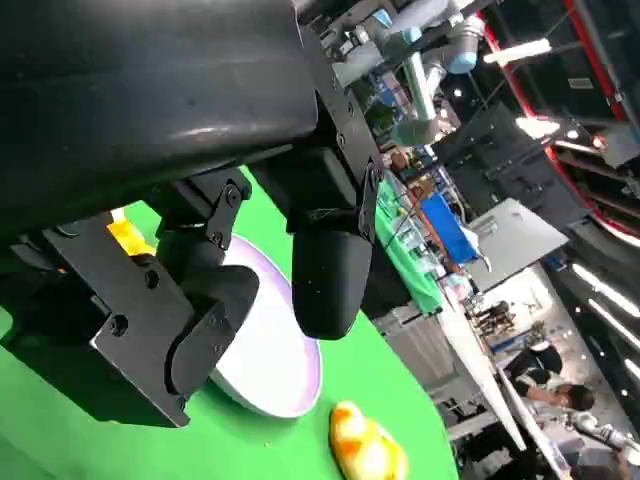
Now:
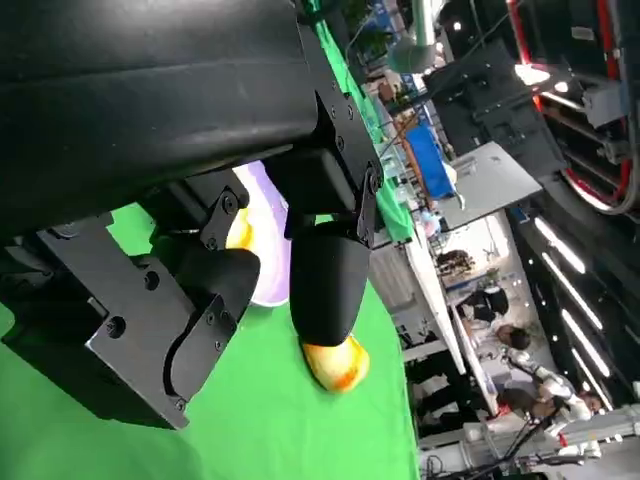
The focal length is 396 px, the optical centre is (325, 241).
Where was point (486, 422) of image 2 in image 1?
out of view
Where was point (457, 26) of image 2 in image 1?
[458, 93]
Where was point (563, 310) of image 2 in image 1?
[626, 360]
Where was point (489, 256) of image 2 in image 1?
[531, 309]
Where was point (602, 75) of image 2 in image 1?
[609, 118]
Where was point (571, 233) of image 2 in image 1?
[615, 276]
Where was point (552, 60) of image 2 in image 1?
[555, 112]
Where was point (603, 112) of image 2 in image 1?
[619, 152]
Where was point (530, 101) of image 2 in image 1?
[542, 153]
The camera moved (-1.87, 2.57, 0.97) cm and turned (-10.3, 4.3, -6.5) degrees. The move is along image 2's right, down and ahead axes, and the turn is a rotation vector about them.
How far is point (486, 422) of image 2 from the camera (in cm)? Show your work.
Match in image 1: out of view, so can't triangulate
Estimated depth ≈ 254.8 cm
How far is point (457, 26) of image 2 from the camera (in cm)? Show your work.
Match in image 1: (458, 93)
Lens distortion: small
Corrected for the turn = (458, 93) rotated by (10.3, -4.3, 6.5) degrees = (456, 26)
Shift in x = 456 - 457 = -1 px, too small to triangulate
Estimated depth ≈ 522.7 cm
